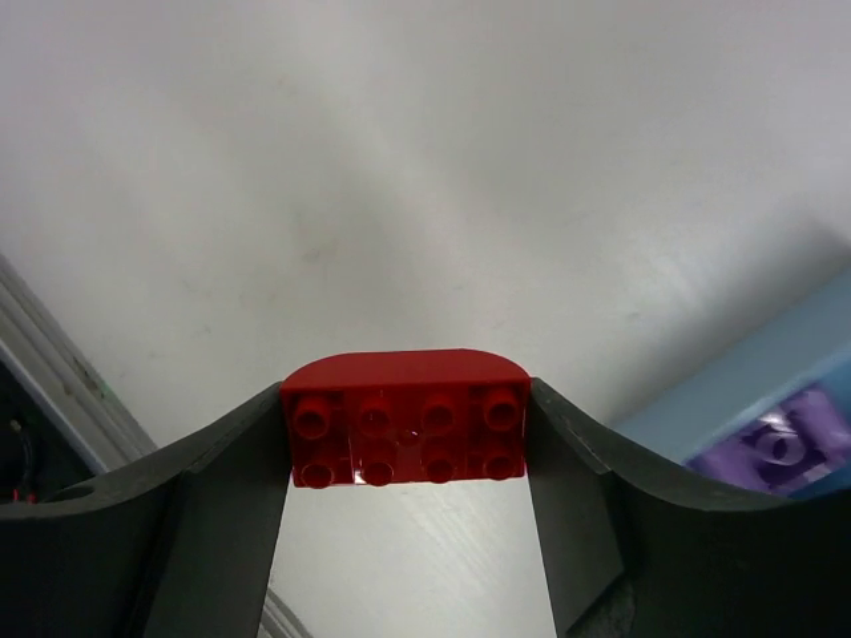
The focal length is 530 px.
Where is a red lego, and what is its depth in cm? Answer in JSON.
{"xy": [430, 415], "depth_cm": 12.7}
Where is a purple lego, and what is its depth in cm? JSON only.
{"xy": [795, 444], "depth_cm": 21.5}
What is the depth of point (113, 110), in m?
0.298
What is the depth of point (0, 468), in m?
0.318
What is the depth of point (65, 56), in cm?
29.8
